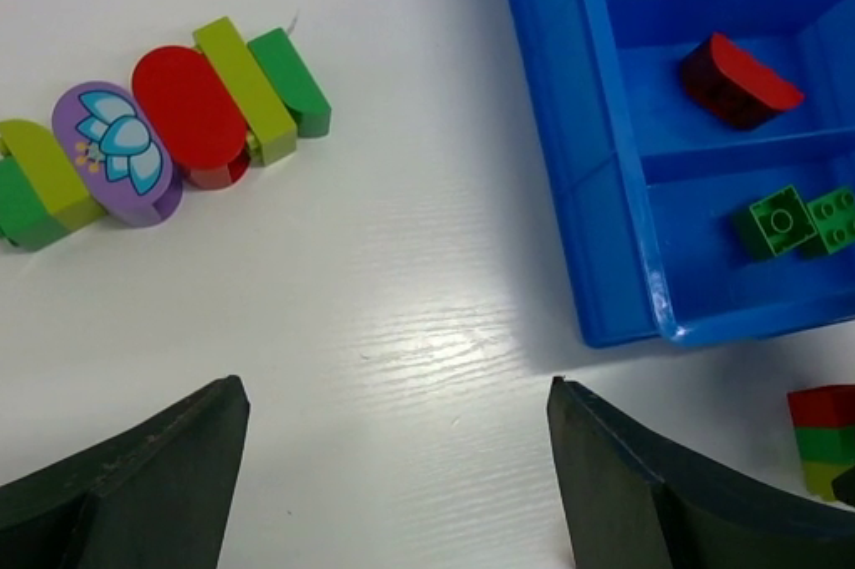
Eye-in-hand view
Edge to edge, the green brick at pixel (777, 225) spans 0.039 metres.
